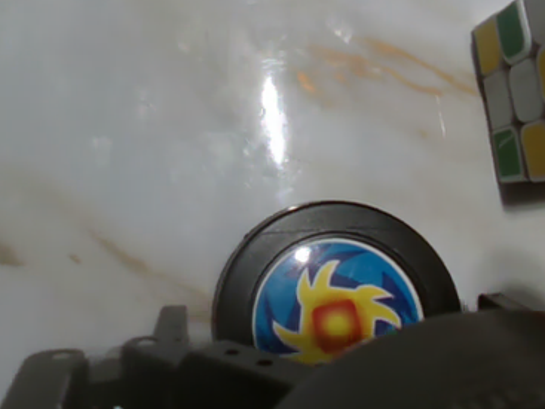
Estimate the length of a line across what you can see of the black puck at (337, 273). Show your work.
Real size ~ 6.7 cm
Endpoints: (212, 320), (425, 241)
Size in pixels = sqrt((425 - 212)**2 + (320 - 241)**2) = 227 px
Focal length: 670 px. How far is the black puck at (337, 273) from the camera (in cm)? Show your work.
Depth = focal length * real size / size in pixels = 670 * 6.7 / 227 = 19.8 cm
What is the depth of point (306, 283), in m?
0.197
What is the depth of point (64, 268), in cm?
22.9
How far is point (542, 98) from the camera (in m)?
0.193
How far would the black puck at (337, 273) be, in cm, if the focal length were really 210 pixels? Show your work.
Depth = focal length * real size / size in pixels = 210 * 6.7 / 227 = 6.2 cm
